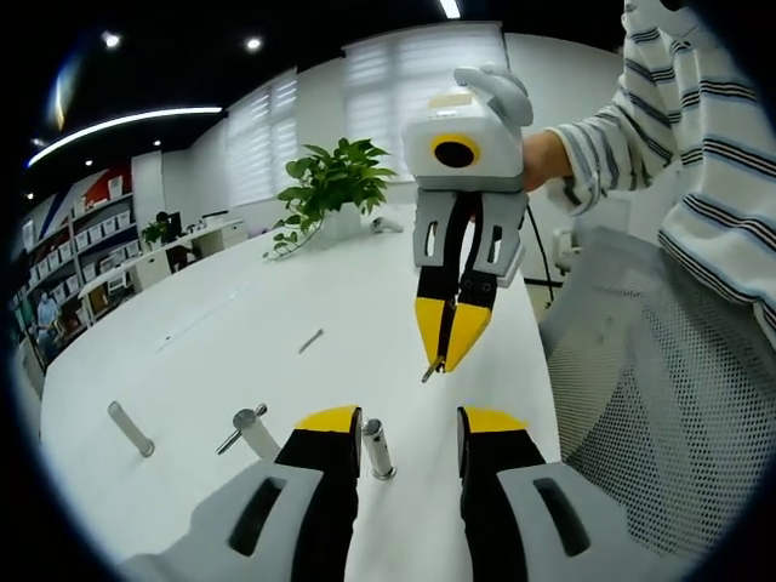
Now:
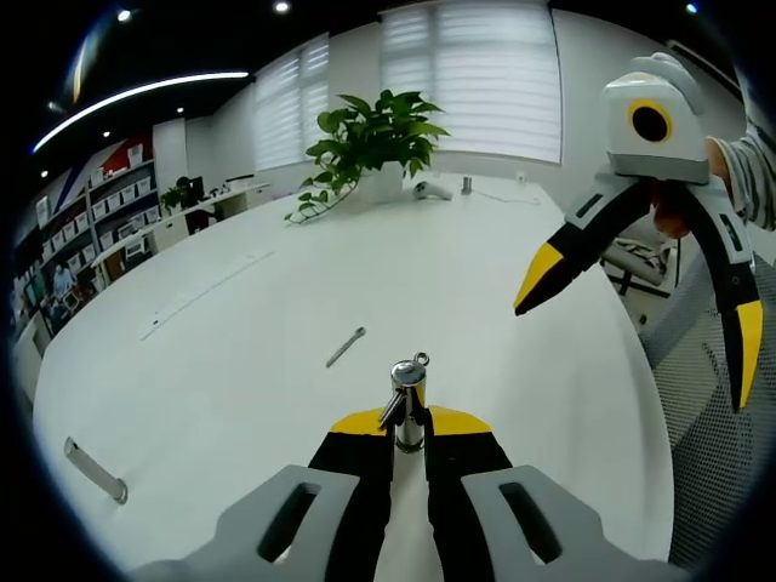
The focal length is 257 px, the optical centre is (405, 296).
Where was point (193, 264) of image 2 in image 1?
[189, 296]
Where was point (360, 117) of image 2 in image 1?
[321, 163]
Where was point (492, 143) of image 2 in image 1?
hidden
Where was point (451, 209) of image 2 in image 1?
[402, 240]
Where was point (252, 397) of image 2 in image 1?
[250, 373]
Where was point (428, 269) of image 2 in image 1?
[371, 290]
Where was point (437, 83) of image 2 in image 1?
[397, 116]
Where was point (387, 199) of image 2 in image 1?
[348, 235]
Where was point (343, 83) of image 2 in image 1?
[310, 119]
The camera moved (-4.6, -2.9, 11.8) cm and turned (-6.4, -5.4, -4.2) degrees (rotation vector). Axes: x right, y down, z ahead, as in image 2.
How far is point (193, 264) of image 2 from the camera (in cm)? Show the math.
Match in image 1: (189, 296)
Lens distortion: too large to triangulate
Depth by eye ~ 41.4 cm
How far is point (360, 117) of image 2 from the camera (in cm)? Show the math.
Match in image 1: (321, 163)
Lens distortion: too large to triangulate
Depth by eye ~ 60.4 cm
